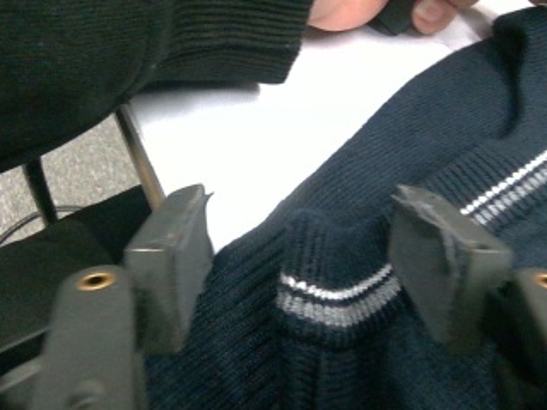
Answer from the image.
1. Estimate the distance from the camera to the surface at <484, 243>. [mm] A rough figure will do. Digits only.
70
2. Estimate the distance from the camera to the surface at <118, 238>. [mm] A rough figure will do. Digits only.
161
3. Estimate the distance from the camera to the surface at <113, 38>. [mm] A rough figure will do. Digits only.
91
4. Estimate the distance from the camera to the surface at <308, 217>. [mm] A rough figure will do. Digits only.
110
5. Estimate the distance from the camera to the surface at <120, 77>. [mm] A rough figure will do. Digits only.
101
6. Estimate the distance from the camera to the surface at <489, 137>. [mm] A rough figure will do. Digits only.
140
